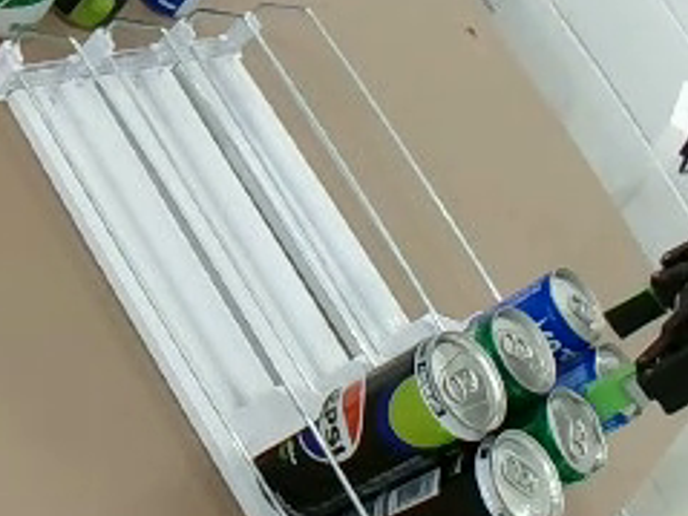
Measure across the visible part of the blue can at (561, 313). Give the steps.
True size ≈ 5.4 cm
Edge pixels: (533, 283), (593, 349)
Size in pixels = √((593 − 533)² + (349 − 283)²) = 89 px
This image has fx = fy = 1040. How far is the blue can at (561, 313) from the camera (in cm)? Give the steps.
Depth = focal length × true size / size in pixels = 1040 × 5.4 / 89 = 63.1 cm
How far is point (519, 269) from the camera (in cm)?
87.3
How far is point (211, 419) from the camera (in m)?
0.564
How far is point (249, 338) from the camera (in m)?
0.615
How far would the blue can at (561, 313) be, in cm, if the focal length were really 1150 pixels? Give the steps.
Depth = focal length × true size / size in pixels = 1150 × 5.4 / 89 = 69.8 cm
